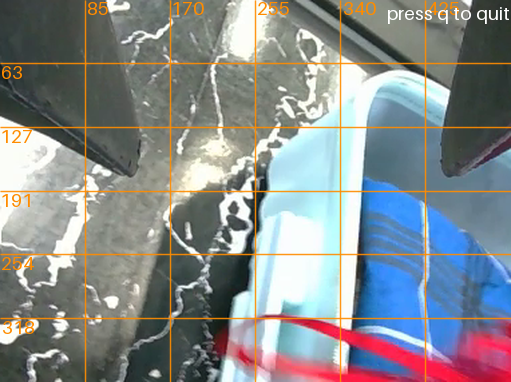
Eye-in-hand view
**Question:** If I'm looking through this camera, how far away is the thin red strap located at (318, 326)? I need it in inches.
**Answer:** 8.9 inches.

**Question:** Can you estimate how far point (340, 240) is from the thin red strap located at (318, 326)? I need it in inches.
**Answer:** 1.6 inches.

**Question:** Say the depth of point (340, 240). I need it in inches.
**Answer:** 9.5 inches.

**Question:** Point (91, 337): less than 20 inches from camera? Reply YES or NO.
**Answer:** YES.

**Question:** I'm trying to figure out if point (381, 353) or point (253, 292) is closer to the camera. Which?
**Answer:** Point (381, 353).

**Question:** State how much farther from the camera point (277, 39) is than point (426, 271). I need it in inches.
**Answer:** 5.6 inches.

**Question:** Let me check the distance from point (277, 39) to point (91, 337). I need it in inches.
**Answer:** 10.3 inches.

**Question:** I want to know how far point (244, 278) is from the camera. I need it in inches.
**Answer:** 13.6 inches.

